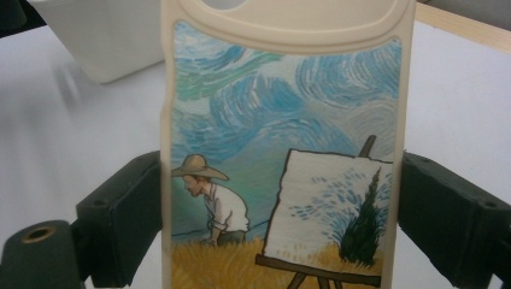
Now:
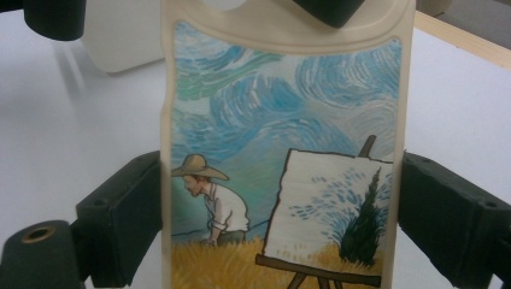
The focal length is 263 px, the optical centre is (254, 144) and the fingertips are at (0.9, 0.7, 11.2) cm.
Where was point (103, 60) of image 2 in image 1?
[94, 71]
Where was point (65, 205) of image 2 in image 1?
[64, 207]
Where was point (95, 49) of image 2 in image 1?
[86, 61]
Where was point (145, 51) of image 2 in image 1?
[136, 57]
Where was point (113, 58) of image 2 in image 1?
[105, 67]
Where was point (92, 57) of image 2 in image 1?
[84, 68]
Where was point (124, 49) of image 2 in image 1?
[114, 59]
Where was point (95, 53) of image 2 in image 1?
[87, 65]
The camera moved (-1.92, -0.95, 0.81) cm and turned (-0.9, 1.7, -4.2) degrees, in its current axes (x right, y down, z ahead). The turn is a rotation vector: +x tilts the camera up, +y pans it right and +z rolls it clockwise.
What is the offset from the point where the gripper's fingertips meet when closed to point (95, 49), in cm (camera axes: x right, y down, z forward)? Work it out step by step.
Same point in image 1: (86, 61)
Lens distortion: small, but the parallax is too slight for a reliable depth
Depth by eye ≈ 25.8 cm
Right of the camera ≈ -15.8 cm
Down from the camera ≈ -9.4 cm
Offset = (right, down, depth) − fingertips = (-15.8, -9.4, 25.8) − (0.9, 0.7, 11.2) = (-16.7, -10.1, 14.6) cm
Would the fingertips close on that exact spot? no
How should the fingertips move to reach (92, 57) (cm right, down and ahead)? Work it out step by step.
Same point in image 1: (84, 68)
Lens distortion: small
Corrected for the turn = (84, 68) rotated by (0.9, -1.7, 4.2) degrees = (78, 49)
Disparity in x = 78 − 92 = -14 px
Pixels from centre = 78 − 254 = -176 px
Depth = (focal length × move right − pixels from centre × move ahead) ÷ disparity = (263 × (-1.92) − (-176) × 0.81) ÷ (-14) = (-504.96 − (-142.56)) ÷ (-14) = -362.4 ÷ (-14) = 25.9 cm
Right of the camera ≈ -16.2 cm
Down from the camera ≈ -8.7 cm
Offset = (right, down, depth) − fingertips = (-16.2, -8.7, 25.9) − (0.9, 0.7, 11.2) = (-17.1, -9.4, 14.7) cm
Would the fingertips close on that exact spot? no
